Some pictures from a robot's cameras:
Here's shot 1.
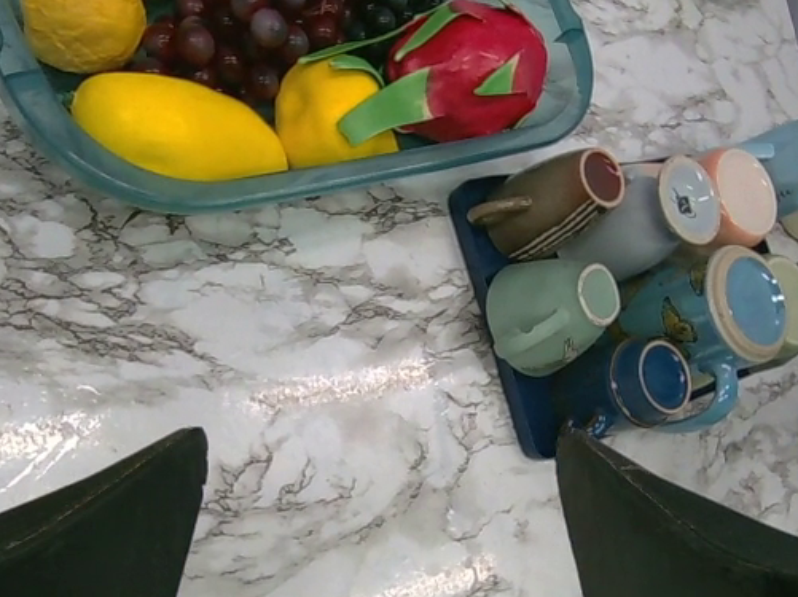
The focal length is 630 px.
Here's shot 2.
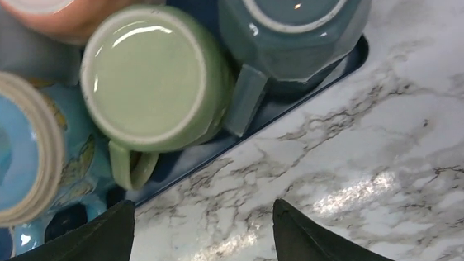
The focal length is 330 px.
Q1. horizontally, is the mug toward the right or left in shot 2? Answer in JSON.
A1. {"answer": "left"}

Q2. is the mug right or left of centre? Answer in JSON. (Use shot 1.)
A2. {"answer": "right"}

